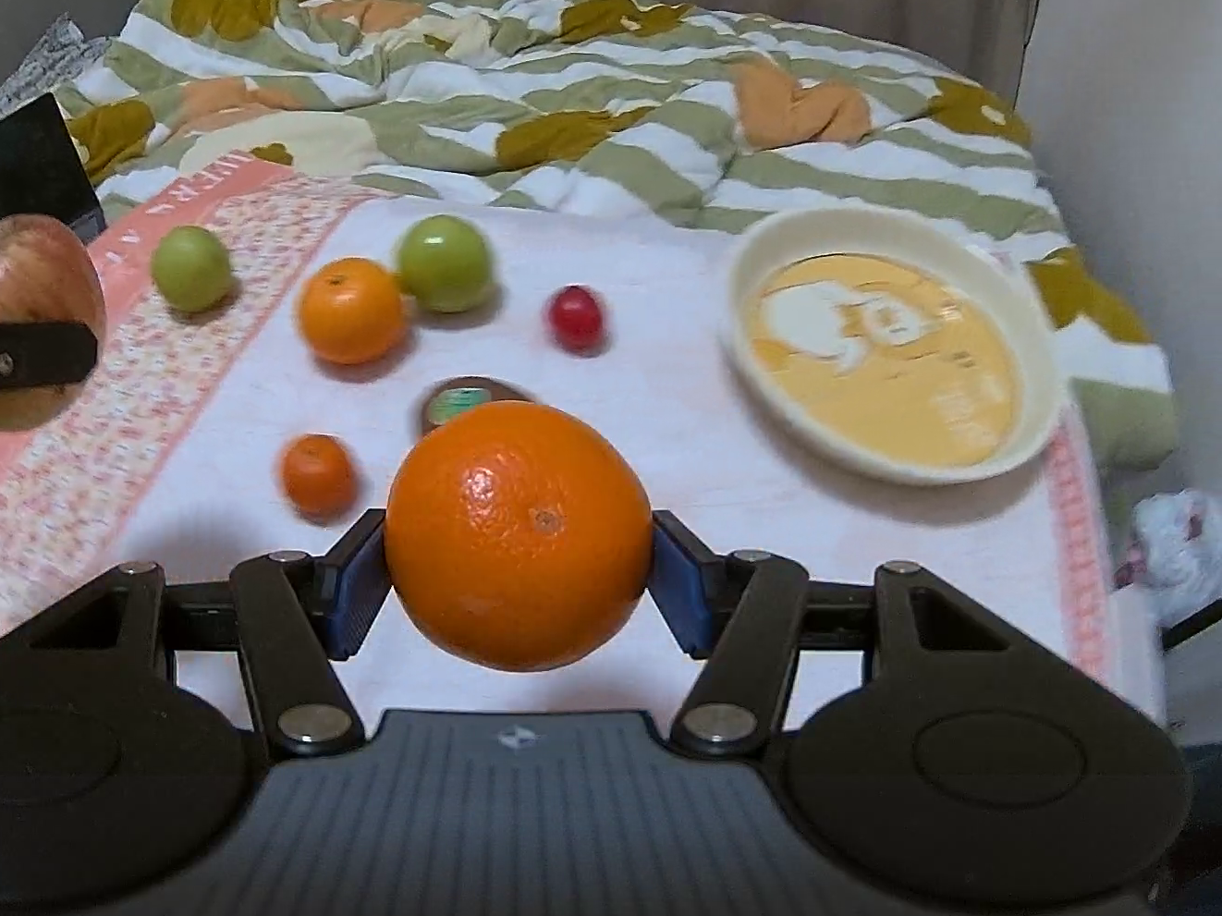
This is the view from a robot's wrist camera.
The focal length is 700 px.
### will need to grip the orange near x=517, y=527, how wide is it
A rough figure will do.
Roughly 2 inches.

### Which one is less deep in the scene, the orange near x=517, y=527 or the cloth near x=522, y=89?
The orange.

